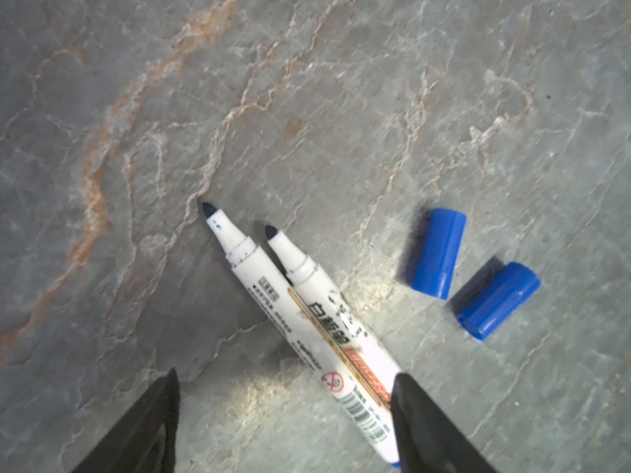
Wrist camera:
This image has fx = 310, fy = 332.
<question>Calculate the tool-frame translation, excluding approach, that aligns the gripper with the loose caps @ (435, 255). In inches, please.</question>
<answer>Right by 2.6 in and up by 0.8 in</answer>
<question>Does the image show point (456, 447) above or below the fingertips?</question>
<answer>Below</answer>
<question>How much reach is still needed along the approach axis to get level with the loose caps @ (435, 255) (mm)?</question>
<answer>44 mm</answer>
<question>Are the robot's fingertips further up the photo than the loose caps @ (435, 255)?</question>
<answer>No</answer>
